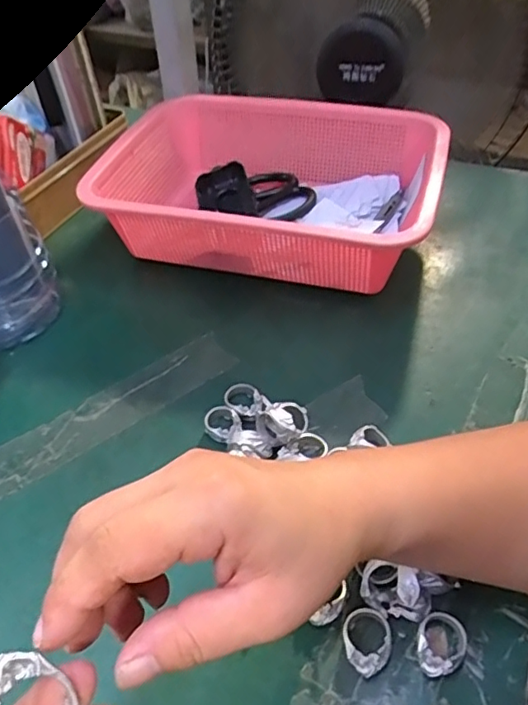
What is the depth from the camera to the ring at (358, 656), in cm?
29.1
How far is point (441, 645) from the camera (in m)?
0.281
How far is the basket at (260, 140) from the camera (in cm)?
53.1
